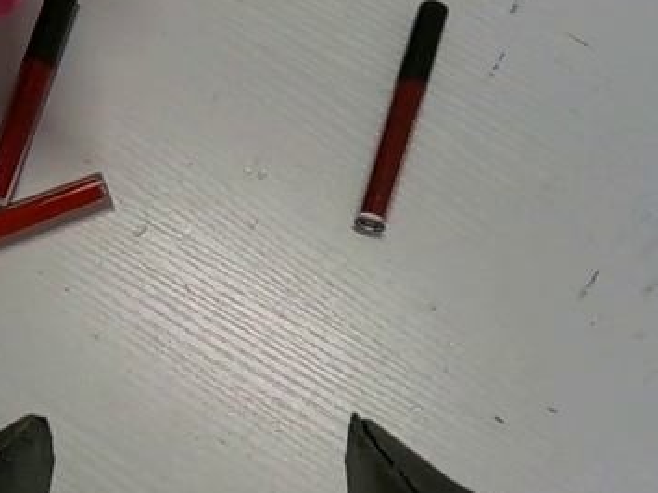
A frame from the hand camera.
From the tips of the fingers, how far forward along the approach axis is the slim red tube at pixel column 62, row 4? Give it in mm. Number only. 235
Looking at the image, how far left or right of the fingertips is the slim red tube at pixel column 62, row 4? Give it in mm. left: 68
